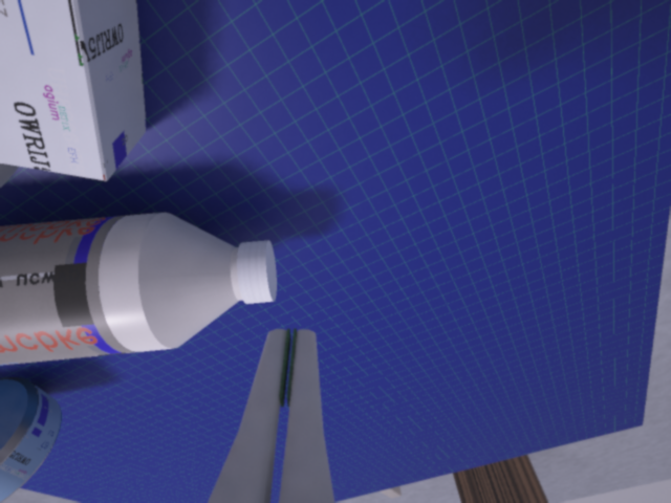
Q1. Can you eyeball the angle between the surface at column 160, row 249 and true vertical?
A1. ~16°

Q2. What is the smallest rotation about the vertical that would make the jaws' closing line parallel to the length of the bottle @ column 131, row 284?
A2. ~4°

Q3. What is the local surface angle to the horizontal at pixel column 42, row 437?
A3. ~88°

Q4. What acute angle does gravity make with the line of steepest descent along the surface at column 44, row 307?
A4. ~59°

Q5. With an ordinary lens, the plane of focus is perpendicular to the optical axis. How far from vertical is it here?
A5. ~49°

